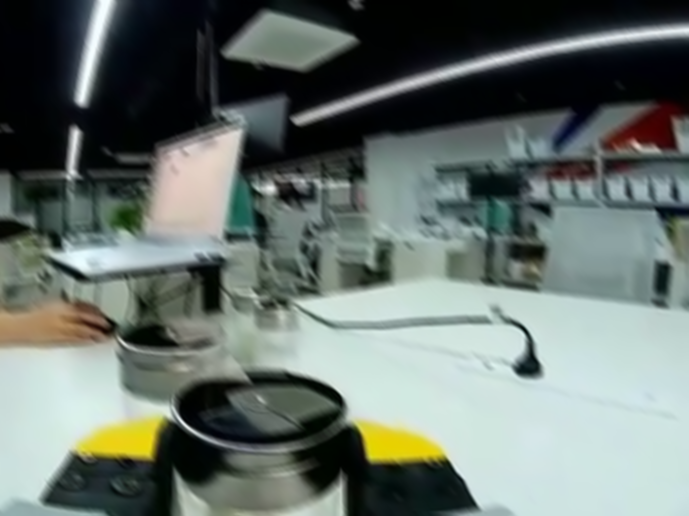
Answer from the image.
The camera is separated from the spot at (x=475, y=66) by 3.4 meters.
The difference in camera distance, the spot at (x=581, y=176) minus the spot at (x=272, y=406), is 4.1 meters.
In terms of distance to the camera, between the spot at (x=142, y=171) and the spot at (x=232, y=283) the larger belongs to the spot at (x=142, y=171).
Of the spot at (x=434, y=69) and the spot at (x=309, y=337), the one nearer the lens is the spot at (x=309, y=337).
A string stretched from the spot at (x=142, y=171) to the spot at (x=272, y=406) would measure 5.6 meters.
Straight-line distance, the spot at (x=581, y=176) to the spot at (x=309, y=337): 4.9 meters.
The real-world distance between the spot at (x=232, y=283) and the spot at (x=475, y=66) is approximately 3.1 meters.
